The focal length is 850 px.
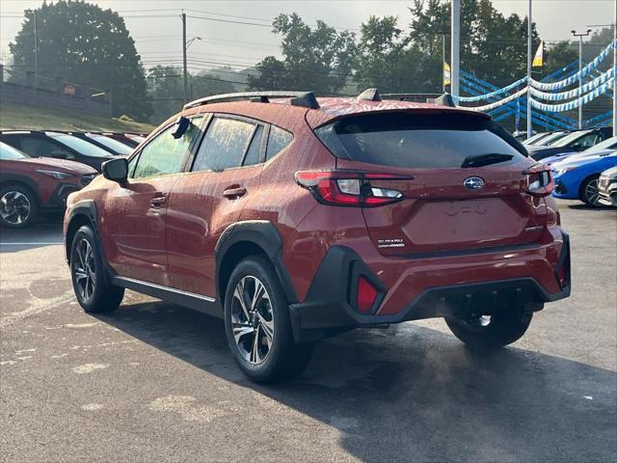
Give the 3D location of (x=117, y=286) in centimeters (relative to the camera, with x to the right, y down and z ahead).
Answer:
(-164, 47, 727)

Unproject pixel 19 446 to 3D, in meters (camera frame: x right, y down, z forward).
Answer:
(-1.43, 1.06, 4.21)

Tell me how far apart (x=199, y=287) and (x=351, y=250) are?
5.21ft

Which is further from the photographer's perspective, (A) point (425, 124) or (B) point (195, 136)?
(B) point (195, 136)

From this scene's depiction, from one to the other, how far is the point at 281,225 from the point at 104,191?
277 cm

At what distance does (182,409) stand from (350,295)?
3.80 feet

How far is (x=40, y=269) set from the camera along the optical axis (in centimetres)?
980

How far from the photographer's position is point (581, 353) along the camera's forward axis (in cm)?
591

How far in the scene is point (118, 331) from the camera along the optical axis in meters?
6.72

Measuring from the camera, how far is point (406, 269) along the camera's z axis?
4.55 m

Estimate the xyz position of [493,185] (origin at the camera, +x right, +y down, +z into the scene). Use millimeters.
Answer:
(1048, -260, 4824)

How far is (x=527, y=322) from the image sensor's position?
5828 mm

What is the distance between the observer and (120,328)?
22.4 ft

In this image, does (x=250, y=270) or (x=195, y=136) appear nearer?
(x=250, y=270)

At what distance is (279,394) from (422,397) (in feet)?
2.80

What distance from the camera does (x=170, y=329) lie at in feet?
22.4

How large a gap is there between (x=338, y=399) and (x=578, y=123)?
218ft

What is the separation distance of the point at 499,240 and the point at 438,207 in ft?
1.46

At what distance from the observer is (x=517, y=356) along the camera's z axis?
5855 mm

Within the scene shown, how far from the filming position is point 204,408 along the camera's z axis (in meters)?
4.79

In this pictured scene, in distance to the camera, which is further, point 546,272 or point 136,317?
point 136,317
